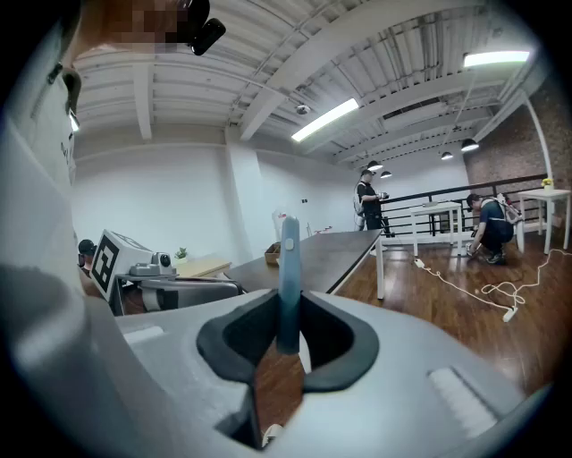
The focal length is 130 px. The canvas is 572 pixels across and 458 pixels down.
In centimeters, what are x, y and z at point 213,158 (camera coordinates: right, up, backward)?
(-128.5, 118.1, -203.8)

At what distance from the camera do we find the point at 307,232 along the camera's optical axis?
3333mm

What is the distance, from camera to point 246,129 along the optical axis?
1.90m

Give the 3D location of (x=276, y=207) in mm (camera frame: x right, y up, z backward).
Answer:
(-222, 415, -2823)

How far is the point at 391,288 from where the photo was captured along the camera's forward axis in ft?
4.42

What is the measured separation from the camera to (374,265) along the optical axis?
2033 mm

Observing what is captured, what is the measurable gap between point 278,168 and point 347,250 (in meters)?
2.58

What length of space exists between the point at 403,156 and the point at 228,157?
5.39 metres

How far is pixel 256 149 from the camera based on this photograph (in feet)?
8.12

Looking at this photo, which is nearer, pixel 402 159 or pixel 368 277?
pixel 368 277

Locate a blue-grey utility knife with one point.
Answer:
(289, 267)

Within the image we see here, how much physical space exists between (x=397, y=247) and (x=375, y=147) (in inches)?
117.77

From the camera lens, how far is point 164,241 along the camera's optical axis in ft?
5.13

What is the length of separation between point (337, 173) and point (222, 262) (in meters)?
4.57

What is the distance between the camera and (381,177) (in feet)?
14.17

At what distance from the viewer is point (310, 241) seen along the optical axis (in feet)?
4.39

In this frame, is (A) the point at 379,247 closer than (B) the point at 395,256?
Yes

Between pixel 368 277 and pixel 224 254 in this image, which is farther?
pixel 224 254
